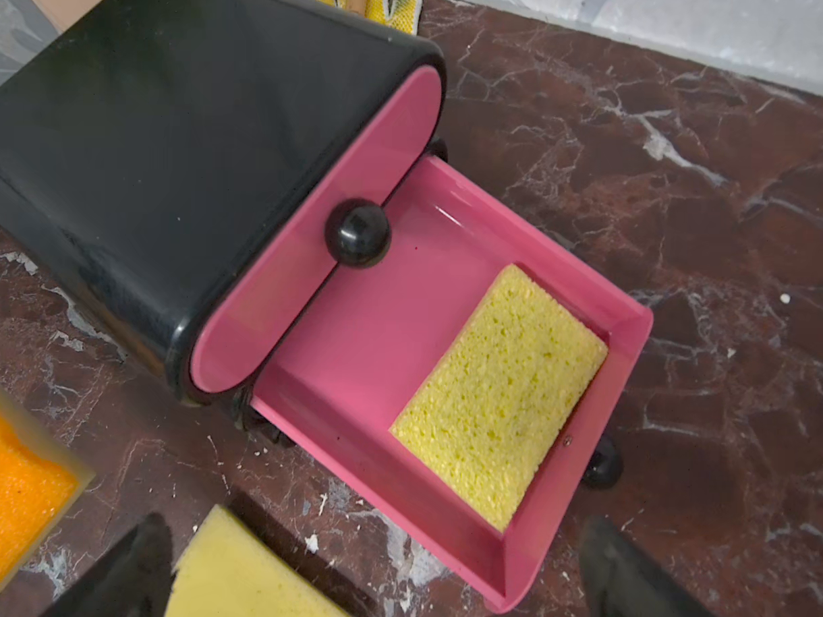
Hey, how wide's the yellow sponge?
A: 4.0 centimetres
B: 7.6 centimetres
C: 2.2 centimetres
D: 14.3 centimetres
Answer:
B
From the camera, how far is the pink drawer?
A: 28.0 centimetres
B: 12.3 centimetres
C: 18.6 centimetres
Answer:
A
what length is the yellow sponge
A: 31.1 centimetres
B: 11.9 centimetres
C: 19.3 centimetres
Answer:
B
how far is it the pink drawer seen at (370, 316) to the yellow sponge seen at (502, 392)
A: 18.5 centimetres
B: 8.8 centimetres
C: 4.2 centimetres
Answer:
B
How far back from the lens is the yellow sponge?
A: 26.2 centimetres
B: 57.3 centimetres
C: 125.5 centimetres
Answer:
A
